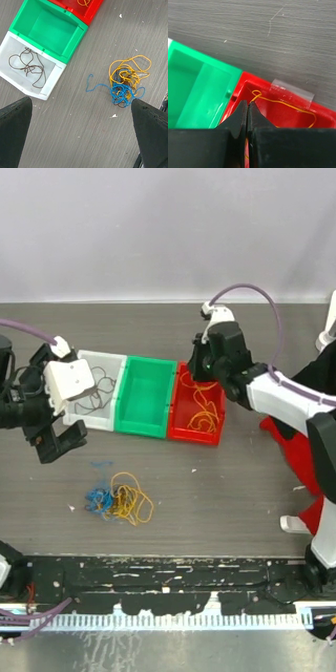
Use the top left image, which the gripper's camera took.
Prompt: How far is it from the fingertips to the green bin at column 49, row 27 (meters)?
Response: approximately 0.415 m

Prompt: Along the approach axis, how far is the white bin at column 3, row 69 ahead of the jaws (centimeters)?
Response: approximately 25.4 cm

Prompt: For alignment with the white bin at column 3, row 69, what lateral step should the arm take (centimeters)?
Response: left 23.3 cm

